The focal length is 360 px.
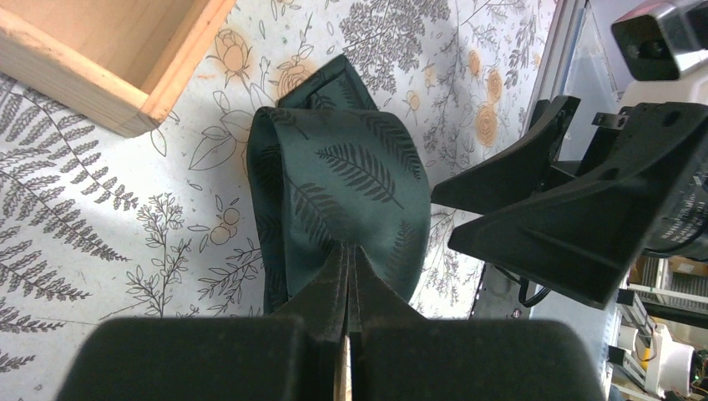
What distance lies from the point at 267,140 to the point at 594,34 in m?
0.573

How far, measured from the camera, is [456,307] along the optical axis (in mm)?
311

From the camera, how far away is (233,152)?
174 millimetres

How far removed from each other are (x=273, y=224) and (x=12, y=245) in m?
0.093

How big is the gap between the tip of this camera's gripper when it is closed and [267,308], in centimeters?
6.5

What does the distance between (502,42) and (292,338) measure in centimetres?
38.2

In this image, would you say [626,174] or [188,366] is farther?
[626,174]

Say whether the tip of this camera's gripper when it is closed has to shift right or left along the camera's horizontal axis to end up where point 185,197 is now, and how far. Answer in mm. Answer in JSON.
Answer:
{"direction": "left", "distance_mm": 74}

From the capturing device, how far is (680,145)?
154mm

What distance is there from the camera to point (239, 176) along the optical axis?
176 millimetres

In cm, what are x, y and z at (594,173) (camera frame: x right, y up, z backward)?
(11.5, 1.5, -17.2)

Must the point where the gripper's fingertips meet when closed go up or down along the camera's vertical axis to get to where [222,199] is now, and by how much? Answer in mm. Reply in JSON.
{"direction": "up", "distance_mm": 21}

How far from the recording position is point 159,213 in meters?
0.153

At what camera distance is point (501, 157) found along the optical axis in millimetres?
264

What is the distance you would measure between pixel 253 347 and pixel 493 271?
0.353m

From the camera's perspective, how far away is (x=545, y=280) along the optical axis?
18.5cm

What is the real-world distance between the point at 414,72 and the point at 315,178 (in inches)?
6.40

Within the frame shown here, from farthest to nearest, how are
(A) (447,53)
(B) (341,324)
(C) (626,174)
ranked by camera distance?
(A) (447,53) > (C) (626,174) > (B) (341,324)

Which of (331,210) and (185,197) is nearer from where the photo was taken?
(331,210)

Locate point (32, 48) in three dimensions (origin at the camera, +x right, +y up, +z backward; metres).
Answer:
(-0.081, 0.039, -0.089)

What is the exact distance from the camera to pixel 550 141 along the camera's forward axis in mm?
258

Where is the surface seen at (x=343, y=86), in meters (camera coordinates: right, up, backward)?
(-0.007, 0.068, -0.206)

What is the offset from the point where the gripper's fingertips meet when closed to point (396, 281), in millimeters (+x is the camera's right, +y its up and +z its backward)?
(20, -15, -8)

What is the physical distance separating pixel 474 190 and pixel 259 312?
177 mm

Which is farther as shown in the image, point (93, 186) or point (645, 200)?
point (645, 200)

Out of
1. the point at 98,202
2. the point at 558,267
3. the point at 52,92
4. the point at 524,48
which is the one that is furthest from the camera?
the point at 524,48

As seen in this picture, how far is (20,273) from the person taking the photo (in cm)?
12.5
